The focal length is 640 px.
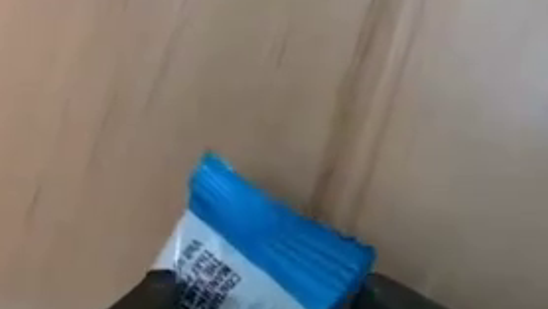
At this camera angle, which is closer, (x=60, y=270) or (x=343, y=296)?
(x=343, y=296)

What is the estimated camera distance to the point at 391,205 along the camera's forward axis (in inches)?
4.23

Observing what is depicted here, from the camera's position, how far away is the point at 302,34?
0.11m

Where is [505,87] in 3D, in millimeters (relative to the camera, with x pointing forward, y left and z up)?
(104, -36, 10)

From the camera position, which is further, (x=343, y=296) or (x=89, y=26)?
(x=89, y=26)

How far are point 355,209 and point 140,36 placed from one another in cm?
5.0

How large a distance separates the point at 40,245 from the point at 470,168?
8.0 centimetres

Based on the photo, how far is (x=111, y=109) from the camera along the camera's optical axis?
0.12 metres

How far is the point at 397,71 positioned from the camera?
0.11 m

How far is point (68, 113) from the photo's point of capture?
0.396ft

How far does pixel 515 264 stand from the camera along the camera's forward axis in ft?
0.34

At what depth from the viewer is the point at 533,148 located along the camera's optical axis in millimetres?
103

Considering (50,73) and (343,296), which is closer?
(343,296)

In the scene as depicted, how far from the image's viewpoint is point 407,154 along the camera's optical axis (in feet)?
0.35

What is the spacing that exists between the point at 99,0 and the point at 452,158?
0.229 ft

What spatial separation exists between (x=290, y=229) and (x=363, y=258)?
0.01m

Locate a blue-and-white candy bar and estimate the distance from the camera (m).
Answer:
(253, 290), 0.098 m

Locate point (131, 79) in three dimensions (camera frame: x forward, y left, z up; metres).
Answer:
(0.118, 0.027, 0.014)
